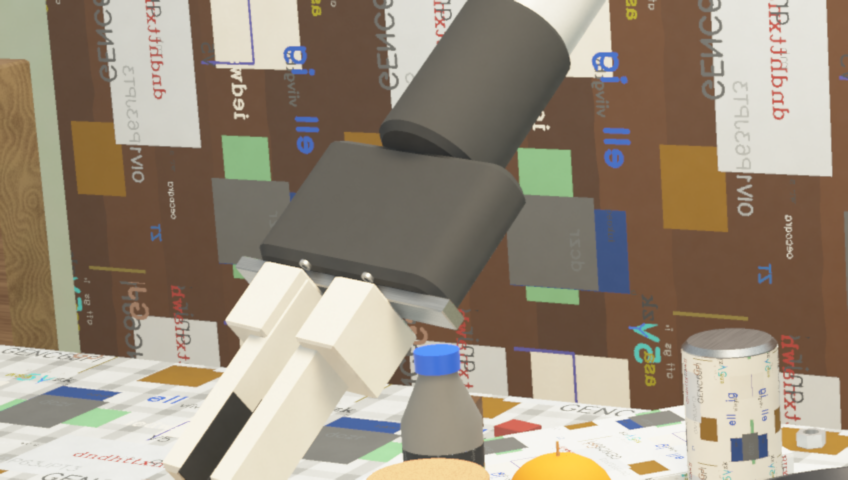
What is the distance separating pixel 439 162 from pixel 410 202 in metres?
0.020

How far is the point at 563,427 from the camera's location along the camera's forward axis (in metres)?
1.962

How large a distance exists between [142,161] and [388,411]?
1.971 feet

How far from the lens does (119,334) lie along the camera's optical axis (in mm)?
2667

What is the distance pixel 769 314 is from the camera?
226.5 cm

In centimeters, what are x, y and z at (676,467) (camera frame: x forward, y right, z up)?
(184.5, 18.1, -16.3)

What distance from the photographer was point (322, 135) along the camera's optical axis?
2.476 metres

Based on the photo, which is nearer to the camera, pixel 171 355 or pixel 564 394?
pixel 564 394

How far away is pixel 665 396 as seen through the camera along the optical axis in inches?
92.08

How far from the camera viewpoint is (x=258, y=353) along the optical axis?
3.115ft

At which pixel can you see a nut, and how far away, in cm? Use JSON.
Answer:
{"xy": [811, 438], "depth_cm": 192.5}

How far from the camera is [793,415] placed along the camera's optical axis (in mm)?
2274

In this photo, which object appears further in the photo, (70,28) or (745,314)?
(70,28)

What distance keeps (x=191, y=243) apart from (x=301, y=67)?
23.7 centimetres

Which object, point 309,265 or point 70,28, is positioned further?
point 70,28

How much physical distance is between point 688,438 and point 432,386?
0.724 feet

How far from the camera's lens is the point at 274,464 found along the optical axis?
92.5 cm

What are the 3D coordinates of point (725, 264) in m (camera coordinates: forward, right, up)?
(2.277, 0.267, -0.022)
